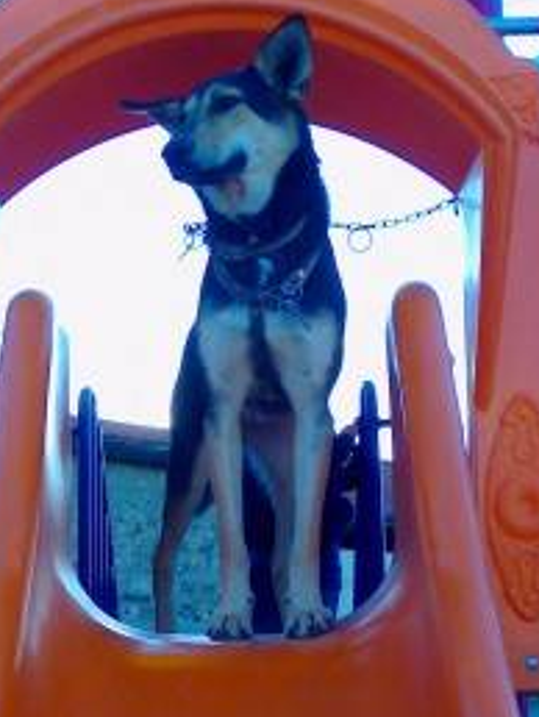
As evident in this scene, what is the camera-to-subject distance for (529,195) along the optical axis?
3407 mm

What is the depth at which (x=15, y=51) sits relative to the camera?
11.4ft

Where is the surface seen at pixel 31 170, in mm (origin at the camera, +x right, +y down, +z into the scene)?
(-652, -512, 3969)

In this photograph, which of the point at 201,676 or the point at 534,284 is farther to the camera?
the point at 534,284

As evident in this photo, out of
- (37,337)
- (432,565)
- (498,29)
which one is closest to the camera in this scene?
(432,565)

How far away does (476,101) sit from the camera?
11.4 feet

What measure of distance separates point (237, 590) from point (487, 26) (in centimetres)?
151

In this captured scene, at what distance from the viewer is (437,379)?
2.88 meters

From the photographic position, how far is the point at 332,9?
3.53 meters

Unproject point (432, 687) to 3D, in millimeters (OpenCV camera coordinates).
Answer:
(290, 587, 2528)

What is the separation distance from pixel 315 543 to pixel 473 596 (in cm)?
104

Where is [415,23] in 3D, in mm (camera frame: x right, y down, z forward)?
(348, -798, 3512)

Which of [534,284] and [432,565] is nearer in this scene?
[432,565]

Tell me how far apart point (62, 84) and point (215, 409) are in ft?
2.97

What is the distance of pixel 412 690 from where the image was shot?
104 inches

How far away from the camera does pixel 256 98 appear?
140 inches

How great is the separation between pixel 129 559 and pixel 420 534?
31.2 feet

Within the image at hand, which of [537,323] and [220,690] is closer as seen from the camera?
[220,690]

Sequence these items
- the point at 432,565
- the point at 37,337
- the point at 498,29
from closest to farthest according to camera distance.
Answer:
the point at 432,565 < the point at 37,337 < the point at 498,29

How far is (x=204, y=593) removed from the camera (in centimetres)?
1164

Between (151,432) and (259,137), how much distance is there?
8.53m

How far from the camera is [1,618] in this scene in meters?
2.35

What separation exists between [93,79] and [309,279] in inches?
30.2
